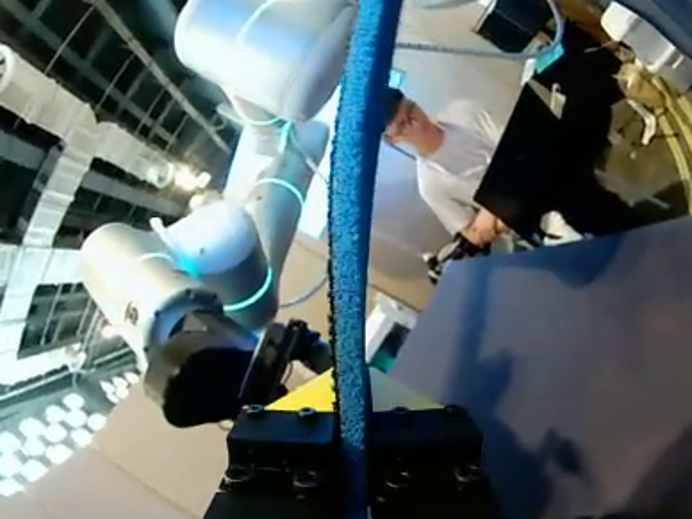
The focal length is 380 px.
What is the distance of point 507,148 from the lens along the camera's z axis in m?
0.84

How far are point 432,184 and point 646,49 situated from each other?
4.101ft

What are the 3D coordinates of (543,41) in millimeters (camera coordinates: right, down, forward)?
(1285, -1388, 1904)

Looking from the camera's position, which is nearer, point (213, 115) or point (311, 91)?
point (311, 91)

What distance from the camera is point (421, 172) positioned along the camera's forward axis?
146.7cm

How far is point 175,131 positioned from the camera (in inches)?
227.94

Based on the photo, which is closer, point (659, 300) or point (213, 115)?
point (659, 300)

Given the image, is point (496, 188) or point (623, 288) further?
point (496, 188)

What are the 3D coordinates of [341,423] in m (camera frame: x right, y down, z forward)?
(-0.001, 0.036, 0.078)

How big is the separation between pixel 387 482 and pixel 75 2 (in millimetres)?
5420

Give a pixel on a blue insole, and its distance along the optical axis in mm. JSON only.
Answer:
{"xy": [361, 147], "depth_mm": 64}

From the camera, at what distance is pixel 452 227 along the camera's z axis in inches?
57.14

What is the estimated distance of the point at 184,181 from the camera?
6.02m

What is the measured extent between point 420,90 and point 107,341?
22.388 feet

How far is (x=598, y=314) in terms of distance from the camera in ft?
1.14

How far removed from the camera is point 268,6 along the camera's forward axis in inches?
11.87

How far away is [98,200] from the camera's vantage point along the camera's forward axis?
4933mm

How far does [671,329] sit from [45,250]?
5449mm
